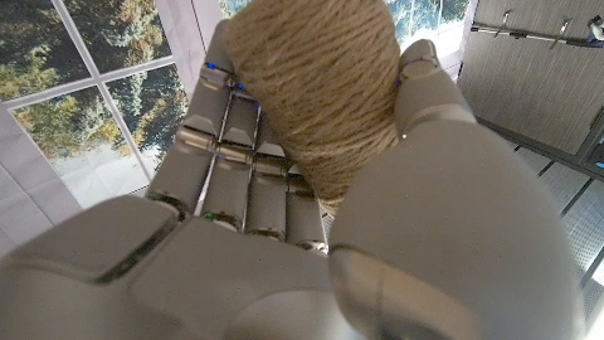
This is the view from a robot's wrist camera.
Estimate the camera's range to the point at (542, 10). 1523 millimeters
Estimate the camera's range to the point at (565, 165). 1717 millimeters
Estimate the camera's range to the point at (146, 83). 483 millimeters
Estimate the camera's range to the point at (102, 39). 423 millimeters
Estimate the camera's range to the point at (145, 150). 532 millimeters
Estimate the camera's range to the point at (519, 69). 1727 millimeters
